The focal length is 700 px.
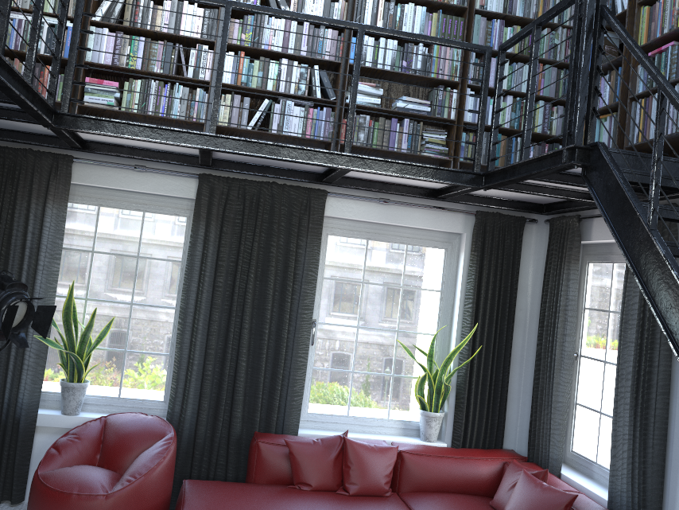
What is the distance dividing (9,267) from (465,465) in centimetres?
342

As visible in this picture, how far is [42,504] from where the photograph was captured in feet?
13.3

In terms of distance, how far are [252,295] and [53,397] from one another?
1568mm

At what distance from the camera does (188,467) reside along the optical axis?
4.98m

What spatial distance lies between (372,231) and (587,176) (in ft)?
7.43

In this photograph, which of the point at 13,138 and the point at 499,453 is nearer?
the point at 13,138

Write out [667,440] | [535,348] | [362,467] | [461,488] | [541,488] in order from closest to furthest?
[667,440] → [541,488] → [362,467] → [461,488] → [535,348]

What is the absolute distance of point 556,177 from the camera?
403 centimetres

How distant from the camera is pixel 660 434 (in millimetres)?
3910

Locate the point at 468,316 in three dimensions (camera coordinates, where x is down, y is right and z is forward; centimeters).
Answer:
(46, 98, 536)

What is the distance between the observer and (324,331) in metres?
5.40

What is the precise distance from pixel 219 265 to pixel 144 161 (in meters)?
0.92

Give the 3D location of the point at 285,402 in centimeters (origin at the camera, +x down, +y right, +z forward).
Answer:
(106, -39, 511)

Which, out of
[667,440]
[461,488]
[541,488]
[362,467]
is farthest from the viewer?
[461,488]

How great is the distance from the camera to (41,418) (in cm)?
483

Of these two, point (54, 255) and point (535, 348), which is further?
point (535, 348)

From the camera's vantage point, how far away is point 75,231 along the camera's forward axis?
506 centimetres

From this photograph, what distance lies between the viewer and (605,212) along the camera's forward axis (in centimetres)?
322

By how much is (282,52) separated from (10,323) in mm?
2507

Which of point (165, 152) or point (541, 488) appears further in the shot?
point (165, 152)

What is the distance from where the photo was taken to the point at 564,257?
5.03m

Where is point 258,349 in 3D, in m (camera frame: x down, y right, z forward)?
(0.67, -0.57, 5.04)

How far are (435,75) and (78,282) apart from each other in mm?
3000
